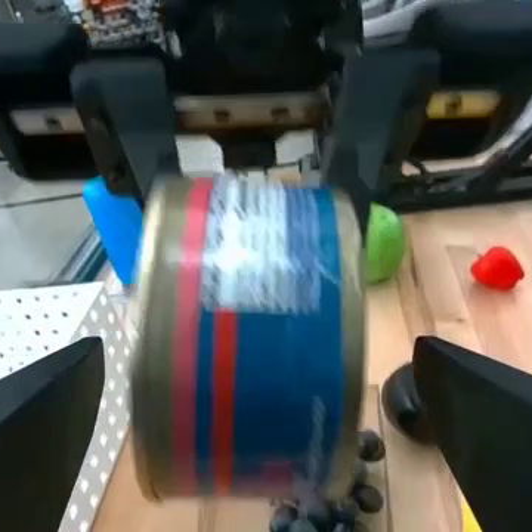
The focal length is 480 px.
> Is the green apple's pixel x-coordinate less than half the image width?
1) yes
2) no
2
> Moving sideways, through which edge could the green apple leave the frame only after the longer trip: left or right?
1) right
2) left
2
